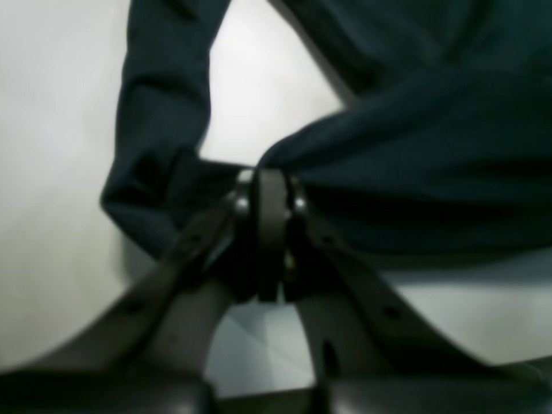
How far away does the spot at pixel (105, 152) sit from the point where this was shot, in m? Its depth is about 0.193 meters.
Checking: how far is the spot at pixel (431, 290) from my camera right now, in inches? About 7.6 inches.
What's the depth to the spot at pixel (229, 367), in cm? The spot at pixel (229, 367) sits about 18.0 centimeters away.
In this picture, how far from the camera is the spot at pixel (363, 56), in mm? 207 millimeters or so.
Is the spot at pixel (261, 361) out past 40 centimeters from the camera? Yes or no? no
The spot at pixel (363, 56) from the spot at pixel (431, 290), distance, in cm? I get 15.4 centimeters.
